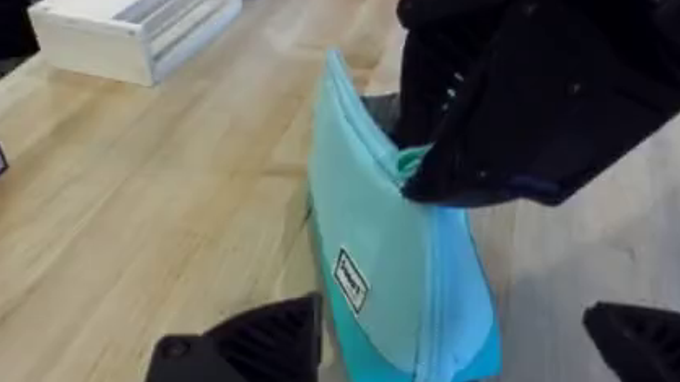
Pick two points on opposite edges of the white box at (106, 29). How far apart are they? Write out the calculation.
Actual span ≈ 17.6 cm
Edge pixels: (34, 29), (222, 29)
Span in the image = 222 − 34 = 188 px
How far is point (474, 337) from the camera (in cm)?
26.0
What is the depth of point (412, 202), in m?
0.241
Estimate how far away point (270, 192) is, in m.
0.420
